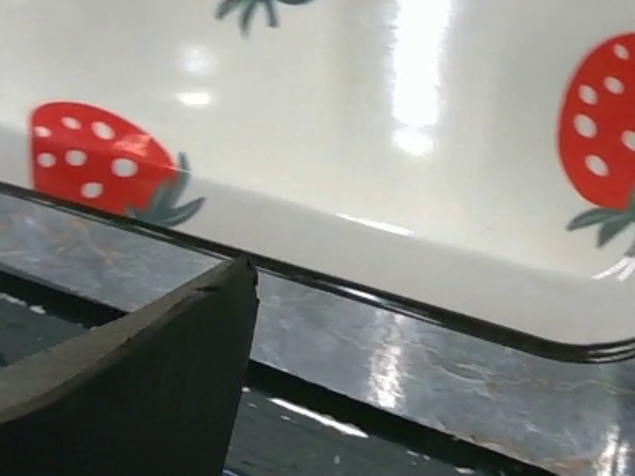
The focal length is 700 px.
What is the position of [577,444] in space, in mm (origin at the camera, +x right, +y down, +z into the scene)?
(94, 75, 245)

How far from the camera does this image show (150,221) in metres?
0.27

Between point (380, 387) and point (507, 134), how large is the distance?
0.12m

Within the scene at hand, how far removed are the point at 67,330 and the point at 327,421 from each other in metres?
0.14

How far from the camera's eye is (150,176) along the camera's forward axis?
0.28 meters

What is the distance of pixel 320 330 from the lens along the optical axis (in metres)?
0.28

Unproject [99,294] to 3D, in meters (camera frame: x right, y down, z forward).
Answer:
(-0.093, 0.024, 0.336)

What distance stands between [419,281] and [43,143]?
16.1 cm

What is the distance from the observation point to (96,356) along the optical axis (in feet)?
0.33

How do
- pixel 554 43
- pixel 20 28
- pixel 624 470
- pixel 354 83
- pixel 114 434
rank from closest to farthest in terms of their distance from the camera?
pixel 114 434 → pixel 554 43 → pixel 354 83 → pixel 624 470 → pixel 20 28

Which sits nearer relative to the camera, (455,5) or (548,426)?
(455,5)

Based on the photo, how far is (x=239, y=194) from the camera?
0.850 feet

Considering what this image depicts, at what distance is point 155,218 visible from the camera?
0.27 meters

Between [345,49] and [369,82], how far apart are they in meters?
0.01

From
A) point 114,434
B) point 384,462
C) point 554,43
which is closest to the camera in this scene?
point 114,434

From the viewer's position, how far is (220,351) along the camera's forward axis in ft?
0.44

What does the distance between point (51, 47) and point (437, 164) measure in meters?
0.15

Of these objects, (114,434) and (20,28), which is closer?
(114,434)

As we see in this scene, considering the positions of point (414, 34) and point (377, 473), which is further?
point (377, 473)

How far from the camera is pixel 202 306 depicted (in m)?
0.12

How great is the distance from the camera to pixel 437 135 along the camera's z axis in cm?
20.8

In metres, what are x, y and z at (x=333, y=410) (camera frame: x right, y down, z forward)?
(0.008, 0.071, 0.299)

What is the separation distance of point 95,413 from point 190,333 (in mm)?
29
